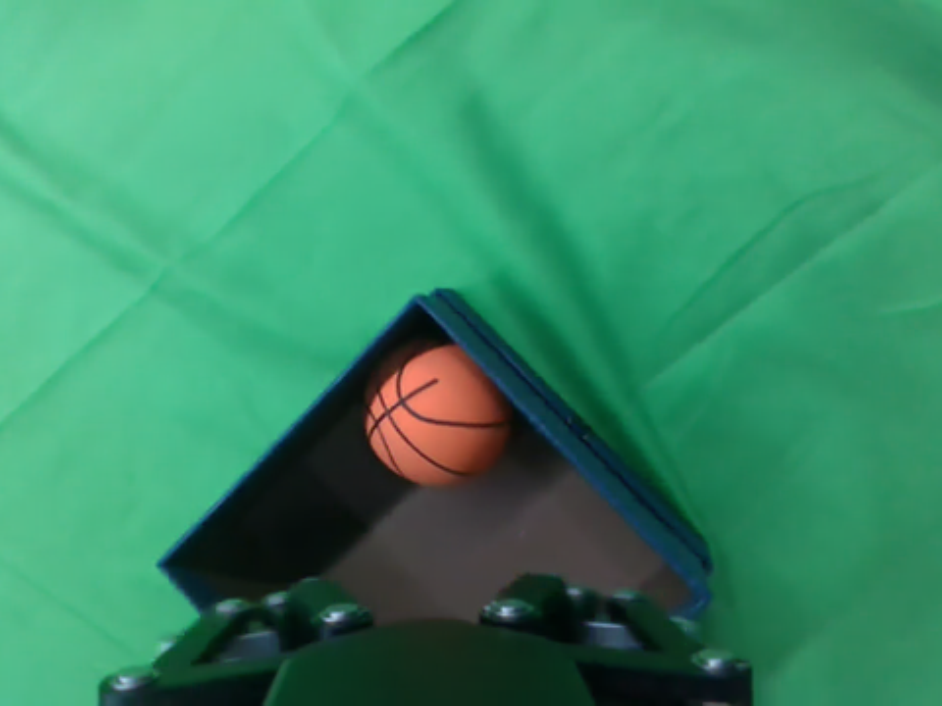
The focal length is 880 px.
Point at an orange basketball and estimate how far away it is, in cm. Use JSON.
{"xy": [438, 412], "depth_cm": 33.4}
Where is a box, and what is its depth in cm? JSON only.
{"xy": [424, 548], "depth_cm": 39.7}
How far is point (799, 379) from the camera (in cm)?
36.8
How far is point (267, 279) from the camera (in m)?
0.406
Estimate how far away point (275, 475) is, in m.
0.398
